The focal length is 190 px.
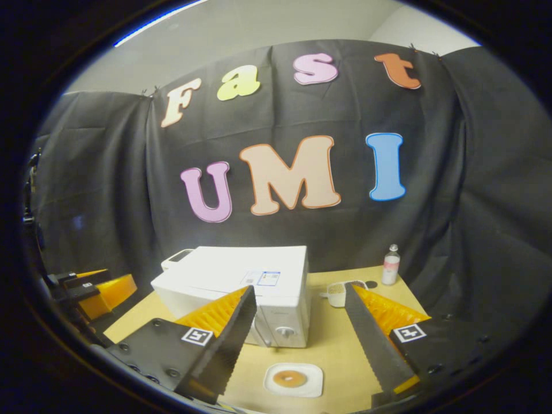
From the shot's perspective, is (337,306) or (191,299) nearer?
(191,299)

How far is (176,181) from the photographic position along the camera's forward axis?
846 mm

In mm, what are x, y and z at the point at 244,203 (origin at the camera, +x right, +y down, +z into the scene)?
(-135, -18, 778)

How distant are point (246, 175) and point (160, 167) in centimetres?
55.2

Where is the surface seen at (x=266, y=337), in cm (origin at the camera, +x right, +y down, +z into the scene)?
(-4.0, 38.6, 36.6)

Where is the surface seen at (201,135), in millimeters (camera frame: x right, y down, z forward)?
(-360, -379, 756)

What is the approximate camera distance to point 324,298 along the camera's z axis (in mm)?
601

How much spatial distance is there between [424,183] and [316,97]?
0.601 metres

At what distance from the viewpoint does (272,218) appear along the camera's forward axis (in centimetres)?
76.7

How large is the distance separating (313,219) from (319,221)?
29mm

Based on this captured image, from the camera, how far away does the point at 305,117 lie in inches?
24.95

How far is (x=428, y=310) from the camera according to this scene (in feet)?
2.156

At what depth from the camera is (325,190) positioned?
0.685 meters

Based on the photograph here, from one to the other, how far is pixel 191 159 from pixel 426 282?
140.8 centimetres

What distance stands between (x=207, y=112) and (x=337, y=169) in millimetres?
667

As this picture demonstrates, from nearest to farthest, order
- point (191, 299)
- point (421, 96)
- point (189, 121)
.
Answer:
point (191, 299) < point (421, 96) < point (189, 121)

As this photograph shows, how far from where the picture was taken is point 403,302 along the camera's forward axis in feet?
1.457

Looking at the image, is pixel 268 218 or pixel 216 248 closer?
pixel 216 248

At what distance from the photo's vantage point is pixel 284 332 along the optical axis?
1.096 ft

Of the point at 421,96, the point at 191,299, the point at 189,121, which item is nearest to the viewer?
the point at 191,299

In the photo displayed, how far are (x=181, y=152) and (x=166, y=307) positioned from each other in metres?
0.822

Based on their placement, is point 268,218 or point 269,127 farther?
point 268,218

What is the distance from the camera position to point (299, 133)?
2.136ft
